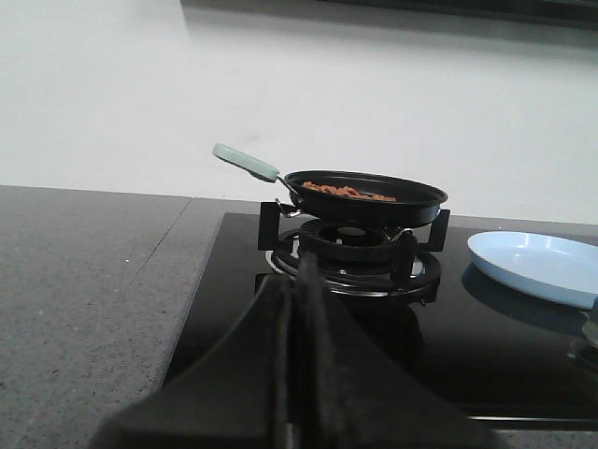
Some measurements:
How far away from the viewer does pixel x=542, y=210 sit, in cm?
Roughly 79.5 cm.

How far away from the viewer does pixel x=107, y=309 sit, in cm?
Roughly 36.4 cm.

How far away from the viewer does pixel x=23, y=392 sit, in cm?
Roughly 26.1 cm.

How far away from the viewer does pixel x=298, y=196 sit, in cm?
Roughly 43.6 cm.

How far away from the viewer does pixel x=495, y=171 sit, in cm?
Roughly 77.0 cm.

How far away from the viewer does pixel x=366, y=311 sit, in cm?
Roughly 38.5 cm.

